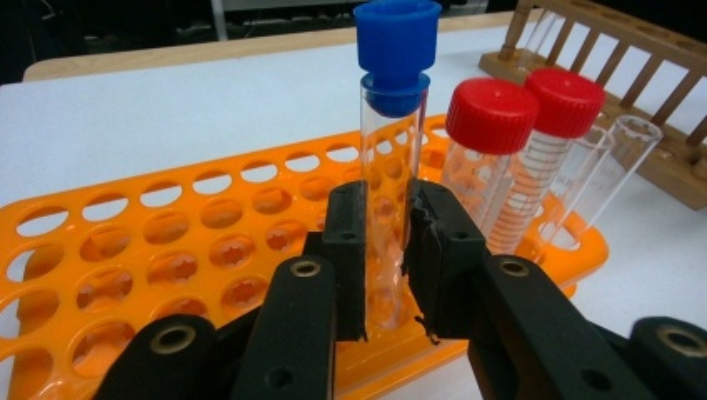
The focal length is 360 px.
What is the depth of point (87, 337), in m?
0.12
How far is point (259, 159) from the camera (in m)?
0.18
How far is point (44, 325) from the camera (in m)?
0.12
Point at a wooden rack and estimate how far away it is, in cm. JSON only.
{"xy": [674, 169], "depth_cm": 26.5}
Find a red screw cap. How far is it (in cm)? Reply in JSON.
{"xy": [492, 114], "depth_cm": 8.1}
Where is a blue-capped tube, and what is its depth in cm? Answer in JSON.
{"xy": [396, 22], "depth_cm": 5.6}
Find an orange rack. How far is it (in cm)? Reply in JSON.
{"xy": [139, 249], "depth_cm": 14.0}
